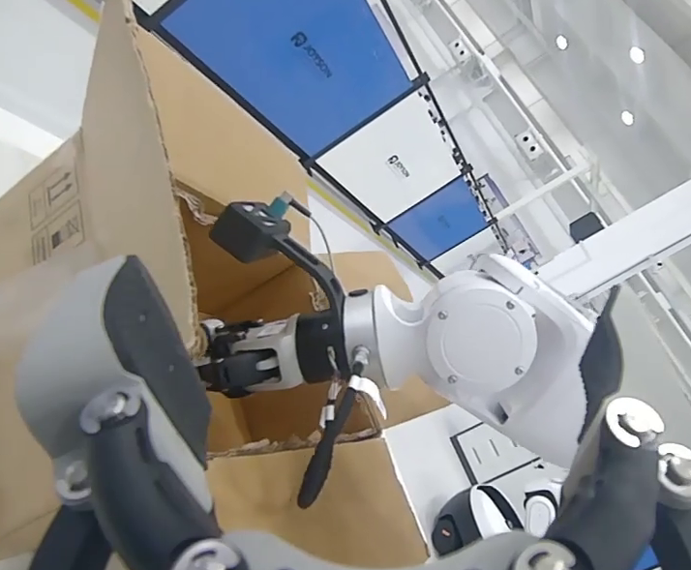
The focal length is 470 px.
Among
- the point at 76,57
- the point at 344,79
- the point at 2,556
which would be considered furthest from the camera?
the point at 344,79

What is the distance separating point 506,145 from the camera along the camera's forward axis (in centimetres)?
652.9

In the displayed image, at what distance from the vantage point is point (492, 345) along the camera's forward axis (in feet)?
0.96

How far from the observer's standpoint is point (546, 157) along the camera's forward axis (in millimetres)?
6484

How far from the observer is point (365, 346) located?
32.3 cm

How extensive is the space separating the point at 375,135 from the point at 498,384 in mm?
3380

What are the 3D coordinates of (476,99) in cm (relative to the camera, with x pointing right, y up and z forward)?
(192.5, 273.6, 657.1)

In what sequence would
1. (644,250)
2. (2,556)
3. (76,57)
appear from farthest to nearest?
(644,250) → (76,57) → (2,556)

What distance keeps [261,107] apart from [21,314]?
9.422 feet

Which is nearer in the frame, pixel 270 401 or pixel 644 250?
pixel 270 401

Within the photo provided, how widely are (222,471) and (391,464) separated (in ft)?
0.78

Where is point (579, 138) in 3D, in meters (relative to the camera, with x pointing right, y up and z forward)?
(3.449, 2.162, 6.500)

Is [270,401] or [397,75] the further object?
[397,75]

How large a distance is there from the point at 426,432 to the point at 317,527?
9.049 ft

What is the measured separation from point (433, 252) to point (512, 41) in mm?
4049

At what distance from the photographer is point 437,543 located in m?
2.17

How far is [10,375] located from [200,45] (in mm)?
2573

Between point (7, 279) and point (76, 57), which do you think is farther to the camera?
point (76, 57)

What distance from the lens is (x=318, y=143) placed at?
3.33 metres

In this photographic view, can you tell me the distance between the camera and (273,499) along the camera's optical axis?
0.30 m

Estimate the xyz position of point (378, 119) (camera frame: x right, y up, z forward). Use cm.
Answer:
(24.4, 120.3, 330.3)

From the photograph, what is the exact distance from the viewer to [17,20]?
159.4 centimetres

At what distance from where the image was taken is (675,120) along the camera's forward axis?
18.867 ft
